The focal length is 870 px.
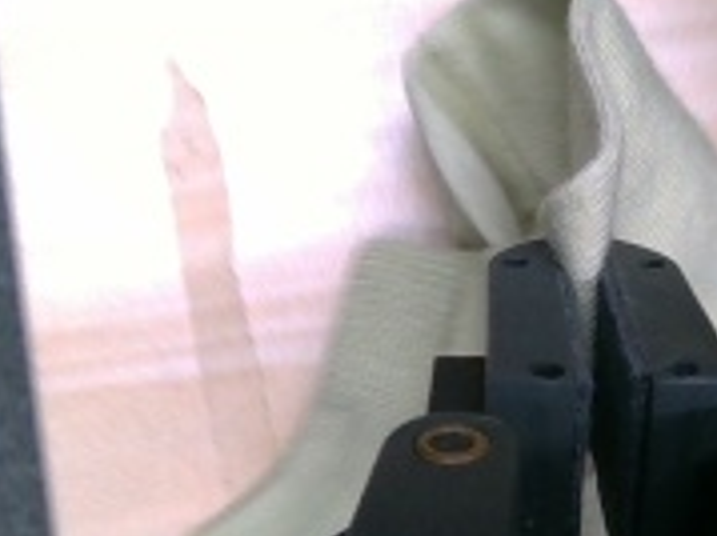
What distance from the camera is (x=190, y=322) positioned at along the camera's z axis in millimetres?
153

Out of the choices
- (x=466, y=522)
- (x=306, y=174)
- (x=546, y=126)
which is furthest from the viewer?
(x=306, y=174)

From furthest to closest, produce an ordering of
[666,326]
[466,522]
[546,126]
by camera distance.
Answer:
1. [546,126]
2. [666,326]
3. [466,522]

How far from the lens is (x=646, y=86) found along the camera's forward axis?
0.129m

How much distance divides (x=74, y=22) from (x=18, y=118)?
0.065 ft

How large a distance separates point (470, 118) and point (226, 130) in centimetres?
4.4

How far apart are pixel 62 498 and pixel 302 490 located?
1.61 inches

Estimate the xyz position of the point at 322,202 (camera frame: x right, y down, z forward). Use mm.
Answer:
(-6, -11, 155)

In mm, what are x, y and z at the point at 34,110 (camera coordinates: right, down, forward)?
(-55, -27, 164)

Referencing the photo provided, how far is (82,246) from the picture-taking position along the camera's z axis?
15.8cm

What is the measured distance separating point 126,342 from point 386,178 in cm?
5.2

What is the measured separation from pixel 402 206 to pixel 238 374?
0.040 meters

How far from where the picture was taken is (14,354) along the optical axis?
80.5cm

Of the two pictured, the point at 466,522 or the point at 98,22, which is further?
the point at 98,22

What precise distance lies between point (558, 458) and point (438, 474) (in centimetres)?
1.7

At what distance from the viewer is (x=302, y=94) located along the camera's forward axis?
0.525 ft

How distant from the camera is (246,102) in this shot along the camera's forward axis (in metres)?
0.161

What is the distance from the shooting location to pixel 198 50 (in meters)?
0.164

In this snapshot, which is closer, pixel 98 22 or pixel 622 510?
pixel 622 510

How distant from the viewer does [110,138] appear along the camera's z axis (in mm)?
162

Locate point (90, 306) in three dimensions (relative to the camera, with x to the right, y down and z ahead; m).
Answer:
(-0.044, 0.007, 0.155)

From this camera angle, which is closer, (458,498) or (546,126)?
(458,498)

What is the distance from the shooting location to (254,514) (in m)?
0.138
